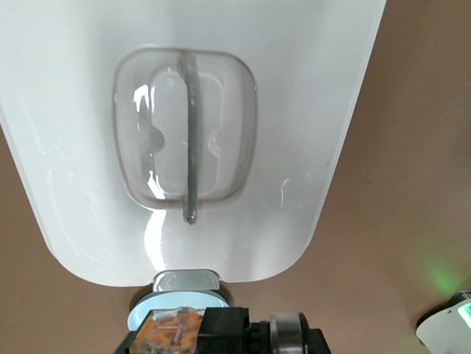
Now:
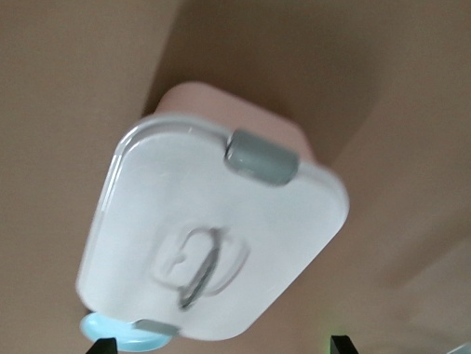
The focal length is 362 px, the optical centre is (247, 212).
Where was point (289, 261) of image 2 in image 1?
[325, 83]
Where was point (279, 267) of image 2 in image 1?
[314, 104]
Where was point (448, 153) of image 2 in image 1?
out of view
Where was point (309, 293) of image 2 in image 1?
[384, 198]
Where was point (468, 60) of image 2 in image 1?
out of view
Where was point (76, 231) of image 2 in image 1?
hidden
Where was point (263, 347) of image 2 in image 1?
[352, 295]
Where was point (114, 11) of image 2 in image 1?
out of view
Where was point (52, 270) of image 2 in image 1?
[67, 272]
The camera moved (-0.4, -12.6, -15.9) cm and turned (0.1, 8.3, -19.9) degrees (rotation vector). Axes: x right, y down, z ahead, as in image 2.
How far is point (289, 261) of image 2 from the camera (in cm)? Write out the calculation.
In image 1: (325, 83)
Lens distortion: small
Corrected for the turn = (325, 83) rotated by (-0.1, -8.3, 19.9) degrees = (310, 112)
Shift in y = 112 - 261 = -149 px
Pixels from centre = 112 - 212 = -100 px
Depth = (focal length · move down - pixels from centre · move ahead) / shift = (362 · (-12.6) - (-100) · (-15.9)) / (-149) = (-4561.2 - 1590) / (-149) = -6151.2 / (-149) = 41.3 cm
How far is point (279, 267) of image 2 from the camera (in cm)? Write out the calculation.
In image 1: (314, 104)
Lens distortion: small
Corrected for the turn = (314, 104) rotated by (-0.1, -8.3, 19.9) degrees = (294, 127)
Shift in y = 127 - 267 = -140 px
Pixels from centre = 127 - 212 = -85 px
Depth = (focal length · move down - pixels from centre · move ahead) / shift = (362 · (-12.6) - (-85) · (-15.9)) / (-140) = (-4561.2 - 1351.5) / (-140) = -5912.7 / (-140) = 42.2 cm
